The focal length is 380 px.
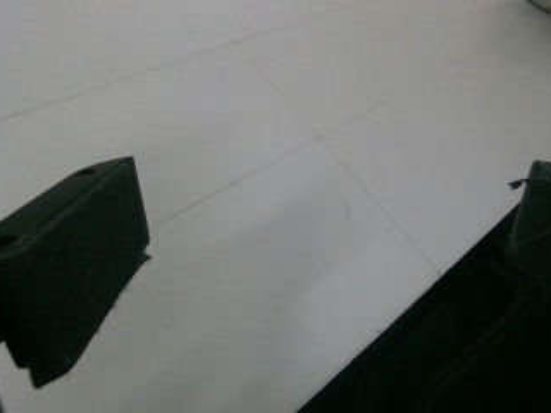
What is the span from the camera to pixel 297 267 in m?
0.189

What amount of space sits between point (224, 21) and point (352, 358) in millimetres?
233

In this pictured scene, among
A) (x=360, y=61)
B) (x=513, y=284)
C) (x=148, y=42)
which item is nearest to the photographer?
(x=513, y=284)

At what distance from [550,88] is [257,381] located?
0.328 m

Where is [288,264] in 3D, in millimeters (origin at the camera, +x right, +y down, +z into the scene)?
(7, 29, 190)

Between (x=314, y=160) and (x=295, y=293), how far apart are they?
81 mm

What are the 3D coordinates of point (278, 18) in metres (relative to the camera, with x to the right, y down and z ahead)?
(0.002, -0.140, 0.277)

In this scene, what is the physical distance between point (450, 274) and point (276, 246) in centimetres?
10.0

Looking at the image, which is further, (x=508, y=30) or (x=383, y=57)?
(x=508, y=30)

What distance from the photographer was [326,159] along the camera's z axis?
224 millimetres

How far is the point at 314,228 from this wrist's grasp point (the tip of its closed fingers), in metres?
0.096

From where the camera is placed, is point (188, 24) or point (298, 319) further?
point (188, 24)

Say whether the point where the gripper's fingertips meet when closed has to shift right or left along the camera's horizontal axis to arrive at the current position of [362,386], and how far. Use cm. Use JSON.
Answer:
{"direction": "right", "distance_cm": 2.7}

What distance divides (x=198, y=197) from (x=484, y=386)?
18.1 cm

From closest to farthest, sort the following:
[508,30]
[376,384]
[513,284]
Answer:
[376,384] < [513,284] < [508,30]

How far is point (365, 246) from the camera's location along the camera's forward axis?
0.660ft

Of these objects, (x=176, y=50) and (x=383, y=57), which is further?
(x=383, y=57)

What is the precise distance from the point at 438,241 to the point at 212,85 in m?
0.166

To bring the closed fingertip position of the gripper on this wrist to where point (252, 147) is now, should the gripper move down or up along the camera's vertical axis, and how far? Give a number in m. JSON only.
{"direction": "up", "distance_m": 0.030}

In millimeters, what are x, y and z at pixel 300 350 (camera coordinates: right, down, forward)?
(12, 66, 171)

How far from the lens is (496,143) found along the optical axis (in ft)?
0.840

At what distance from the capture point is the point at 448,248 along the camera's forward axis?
20.9 cm

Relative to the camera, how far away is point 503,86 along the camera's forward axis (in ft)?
0.942

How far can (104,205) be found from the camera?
0.075 metres

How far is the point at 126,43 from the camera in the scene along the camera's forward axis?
0.789ft

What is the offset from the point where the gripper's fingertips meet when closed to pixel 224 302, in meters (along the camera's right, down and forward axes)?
(-0.037, 0.049, 0.069)

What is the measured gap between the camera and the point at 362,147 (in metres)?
0.233
